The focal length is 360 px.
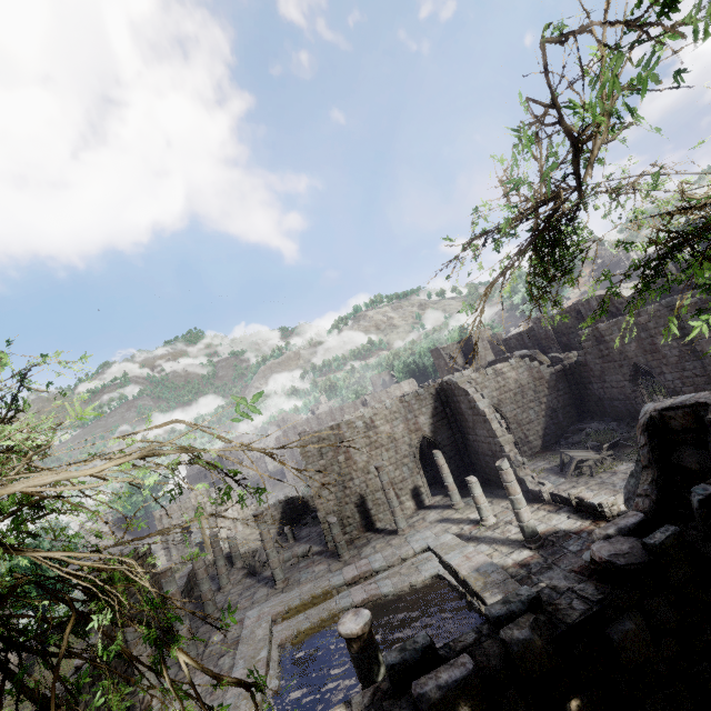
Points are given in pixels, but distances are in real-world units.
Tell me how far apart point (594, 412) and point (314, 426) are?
5352cm

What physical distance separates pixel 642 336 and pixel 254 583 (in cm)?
2592

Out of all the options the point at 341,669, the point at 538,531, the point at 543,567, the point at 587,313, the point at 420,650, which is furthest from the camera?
the point at 587,313

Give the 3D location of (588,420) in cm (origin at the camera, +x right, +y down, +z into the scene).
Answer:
(1569, 438, 2397)

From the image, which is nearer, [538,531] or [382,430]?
[538,531]

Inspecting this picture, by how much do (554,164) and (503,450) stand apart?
1975 centimetres

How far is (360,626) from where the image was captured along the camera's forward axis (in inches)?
229

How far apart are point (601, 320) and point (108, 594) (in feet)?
121

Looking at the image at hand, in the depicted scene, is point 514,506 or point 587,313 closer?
point 514,506

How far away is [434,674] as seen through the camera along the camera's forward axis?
3.35 m

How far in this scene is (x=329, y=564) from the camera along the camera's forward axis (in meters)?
19.0

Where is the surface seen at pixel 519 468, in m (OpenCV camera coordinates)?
(8.52, 5.86, 18.48)

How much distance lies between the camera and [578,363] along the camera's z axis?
81.1 feet

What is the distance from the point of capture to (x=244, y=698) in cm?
1084

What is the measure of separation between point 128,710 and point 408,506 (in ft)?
51.0

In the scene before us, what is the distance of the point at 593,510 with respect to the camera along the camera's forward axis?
13.9 meters

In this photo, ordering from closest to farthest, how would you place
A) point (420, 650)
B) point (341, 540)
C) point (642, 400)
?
point (420, 650), point (341, 540), point (642, 400)

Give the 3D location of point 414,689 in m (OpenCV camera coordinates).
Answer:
(0.55, 3.09, 3.29)

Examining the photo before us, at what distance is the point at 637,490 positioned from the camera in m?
5.14

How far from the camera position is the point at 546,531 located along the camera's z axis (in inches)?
564

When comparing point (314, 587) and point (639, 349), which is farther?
point (639, 349)

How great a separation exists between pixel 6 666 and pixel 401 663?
3.50 metres

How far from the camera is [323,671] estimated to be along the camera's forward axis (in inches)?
459
